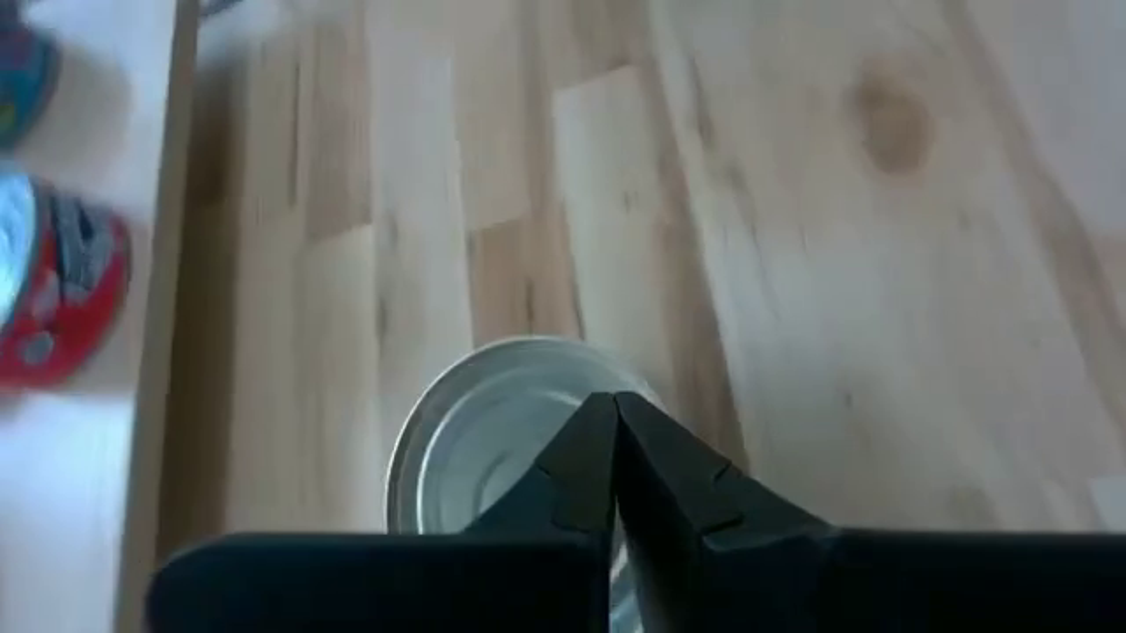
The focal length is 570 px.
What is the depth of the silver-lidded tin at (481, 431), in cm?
15.5
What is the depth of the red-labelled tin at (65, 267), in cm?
21.9
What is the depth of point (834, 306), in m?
0.170
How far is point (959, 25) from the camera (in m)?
0.175
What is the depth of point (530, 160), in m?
0.223
